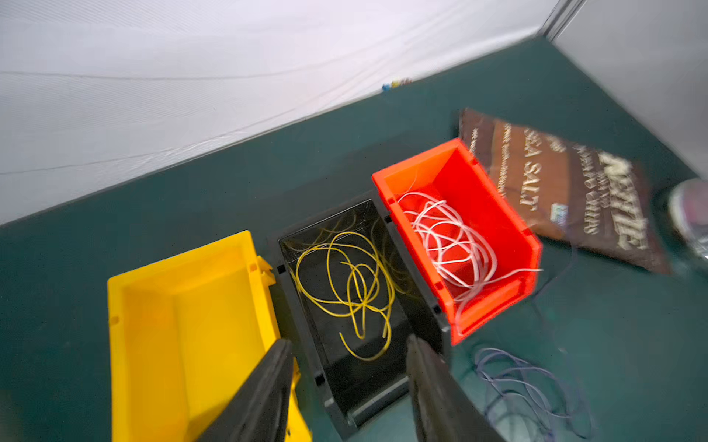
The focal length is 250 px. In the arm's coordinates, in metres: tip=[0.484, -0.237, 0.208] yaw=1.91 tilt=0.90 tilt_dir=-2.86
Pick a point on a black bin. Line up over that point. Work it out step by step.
Black bin: at (360, 385)
Spot straight below the gripper: (338, 342)
Offset right in the picture ≈ 0.022 m
Offset up in the picture ≈ -0.037 m
Picture right, in the arm's axes = (cos(yaw), sin(yaw)) = (cos(1.91), sin(1.91)) = (-0.333, 0.943)
Picture up, in the arm's axes = (-sin(yaw), cos(yaw)) = (-0.943, -0.333)
Move = offset right × picture right + offset up × picture up = 0.022 × (-0.333, 0.943) + (-0.037) × (-0.943, -0.333) = (0.028, 0.033) m
Goal = tip + move = (0.484, -0.237) + (0.028, 0.033) = (0.512, -0.204) m
Length of the move = √(0.028² + 0.033²) = 0.043 m
Lined up before moving (within 0.02 m)? 0.043 ≥ 0.02, so no
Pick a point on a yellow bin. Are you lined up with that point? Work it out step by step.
Yellow bin: at (193, 327)
Spot straight below the gripper: (338, 342)
Offset right in the picture ≈ -0.157 m
Offset up in the picture ≈ 0.014 m
Picture right, in the arm's axes = (cos(yaw), sin(yaw)) = (cos(1.91), sin(1.91)) = (-0.333, 0.943)
Picture up, in the arm's axes = (-sin(yaw), cos(yaw)) = (-0.943, -0.333)
Move = offset right × picture right + offset up × picture up = -0.157 × (-0.333, 0.943) + 0.014 × (-0.943, -0.333) = (0.039, -0.153) m
Goal = tip + move = (0.484, -0.237) + (0.039, -0.153) = (0.523, -0.390) m
Length of the move = √(0.039² + (-0.153)²) = 0.158 m
Lined up (within 0.02 m)? 0.158 ≥ 0.02, so no
